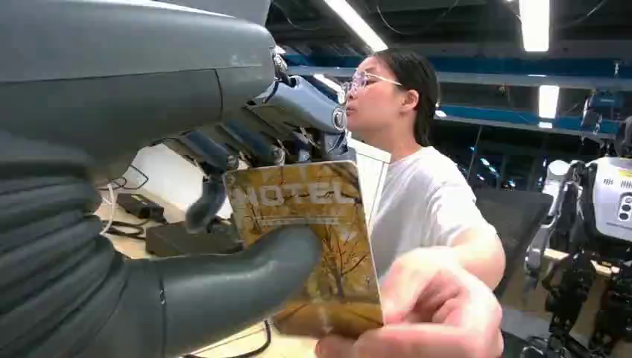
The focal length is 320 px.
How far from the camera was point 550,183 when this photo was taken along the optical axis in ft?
4.61

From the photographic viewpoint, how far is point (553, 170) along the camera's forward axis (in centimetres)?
139.4
